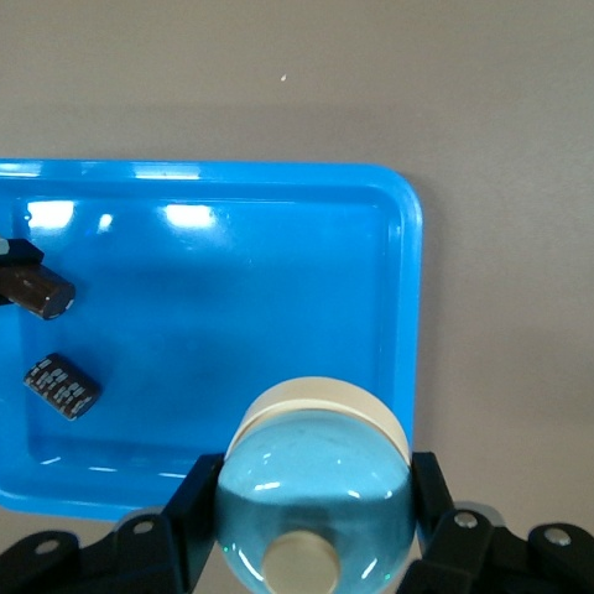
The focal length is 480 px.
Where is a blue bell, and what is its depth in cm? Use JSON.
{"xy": [318, 493], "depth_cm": 12.1}
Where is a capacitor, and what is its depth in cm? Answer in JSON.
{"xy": [34, 290], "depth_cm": 32.3}
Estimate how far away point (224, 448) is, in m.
0.372
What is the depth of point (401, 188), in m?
0.301
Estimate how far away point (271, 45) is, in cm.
32.8
